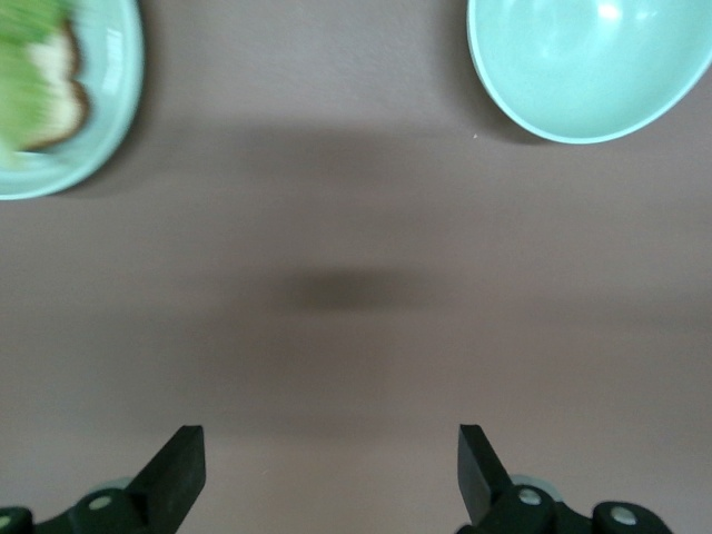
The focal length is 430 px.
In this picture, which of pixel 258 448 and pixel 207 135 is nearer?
pixel 207 135

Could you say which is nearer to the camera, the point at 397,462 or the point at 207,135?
the point at 207,135

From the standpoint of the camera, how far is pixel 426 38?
260mm

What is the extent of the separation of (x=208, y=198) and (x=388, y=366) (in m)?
0.185

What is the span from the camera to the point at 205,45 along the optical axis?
0.257 meters

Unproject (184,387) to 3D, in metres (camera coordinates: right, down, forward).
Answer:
(-0.142, 0.094, 0.346)

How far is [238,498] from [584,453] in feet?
1.049

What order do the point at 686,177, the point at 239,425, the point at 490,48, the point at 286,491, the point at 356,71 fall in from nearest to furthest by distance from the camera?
the point at 490,48, the point at 356,71, the point at 686,177, the point at 239,425, the point at 286,491

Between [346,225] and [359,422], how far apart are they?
17.3 cm

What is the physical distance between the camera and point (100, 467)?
376 millimetres

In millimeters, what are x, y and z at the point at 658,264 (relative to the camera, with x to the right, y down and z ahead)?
(225, -6, 322)

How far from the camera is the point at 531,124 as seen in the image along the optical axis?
234 mm

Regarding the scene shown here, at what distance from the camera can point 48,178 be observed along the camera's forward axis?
10.55 inches

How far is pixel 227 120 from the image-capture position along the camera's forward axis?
10.75 inches

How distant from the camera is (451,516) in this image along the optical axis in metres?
0.413

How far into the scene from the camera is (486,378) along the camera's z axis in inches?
13.90

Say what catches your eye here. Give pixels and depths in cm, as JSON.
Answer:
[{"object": "mint bowl", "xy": [589, 67], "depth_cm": 25.4}]

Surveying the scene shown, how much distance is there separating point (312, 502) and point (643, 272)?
0.345 metres
